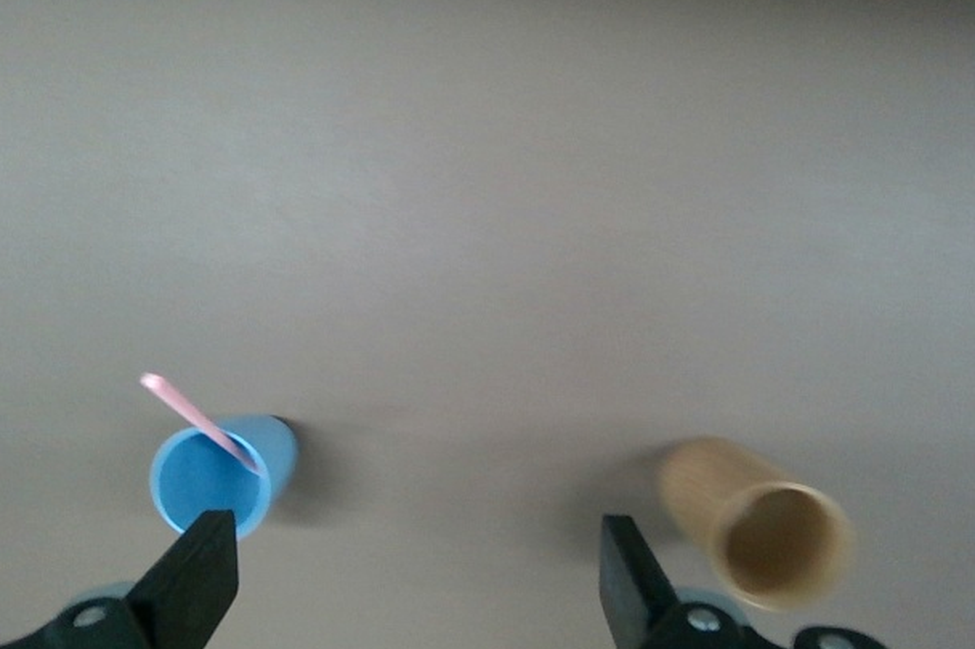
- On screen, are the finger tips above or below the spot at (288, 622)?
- above
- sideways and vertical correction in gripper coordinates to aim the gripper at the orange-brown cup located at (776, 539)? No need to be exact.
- right 0.24 m / down 0.14 m
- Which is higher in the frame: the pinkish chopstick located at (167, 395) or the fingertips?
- the pinkish chopstick located at (167, 395)
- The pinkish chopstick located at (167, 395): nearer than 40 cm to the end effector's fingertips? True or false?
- true
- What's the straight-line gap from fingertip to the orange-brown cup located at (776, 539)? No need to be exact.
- approx 0.38 m
